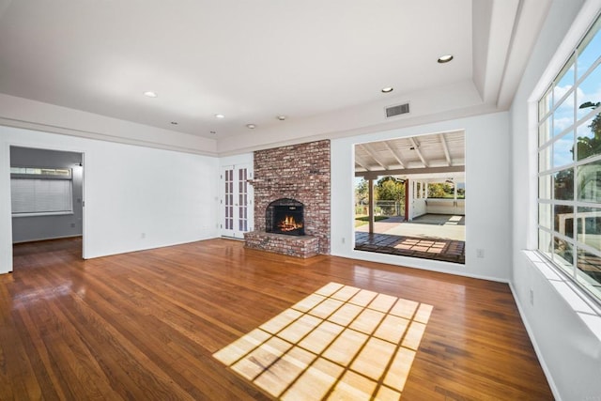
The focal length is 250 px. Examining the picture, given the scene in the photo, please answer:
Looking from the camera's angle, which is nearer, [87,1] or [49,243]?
[87,1]

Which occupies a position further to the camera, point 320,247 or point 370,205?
point 370,205

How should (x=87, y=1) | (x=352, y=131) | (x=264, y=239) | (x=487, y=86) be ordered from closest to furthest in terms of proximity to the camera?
(x=87, y=1) → (x=487, y=86) → (x=352, y=131) → (x=264, y=239)

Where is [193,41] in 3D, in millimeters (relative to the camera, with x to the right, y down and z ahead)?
(-1097, -1634, 2580)

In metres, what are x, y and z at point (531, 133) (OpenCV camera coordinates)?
(2.18, -0.63, 2.37)

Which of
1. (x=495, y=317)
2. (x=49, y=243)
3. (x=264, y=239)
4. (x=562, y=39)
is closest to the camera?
(x=562, y=39)

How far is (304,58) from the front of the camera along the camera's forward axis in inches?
115

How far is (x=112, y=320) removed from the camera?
245 cm

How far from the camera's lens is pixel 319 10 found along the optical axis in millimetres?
2143

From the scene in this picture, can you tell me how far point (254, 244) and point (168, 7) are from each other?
15.1ft

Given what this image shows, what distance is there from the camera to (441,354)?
1.92 meters

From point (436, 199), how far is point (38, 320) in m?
17.3

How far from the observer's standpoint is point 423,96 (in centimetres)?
382

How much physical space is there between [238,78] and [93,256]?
4653 mm

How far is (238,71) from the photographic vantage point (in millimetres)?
3221

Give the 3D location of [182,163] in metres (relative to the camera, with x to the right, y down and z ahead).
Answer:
(-3.14, -0.98, 6.67)

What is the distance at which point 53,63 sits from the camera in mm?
2979

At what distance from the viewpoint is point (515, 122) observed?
9.95 ft

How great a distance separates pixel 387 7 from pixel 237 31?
4.53 ft

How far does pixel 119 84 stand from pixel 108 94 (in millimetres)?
555

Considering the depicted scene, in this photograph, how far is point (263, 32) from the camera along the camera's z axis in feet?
7.98

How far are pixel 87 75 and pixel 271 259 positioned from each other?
391 centimetres

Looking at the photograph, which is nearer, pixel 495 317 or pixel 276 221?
pixel 495 317
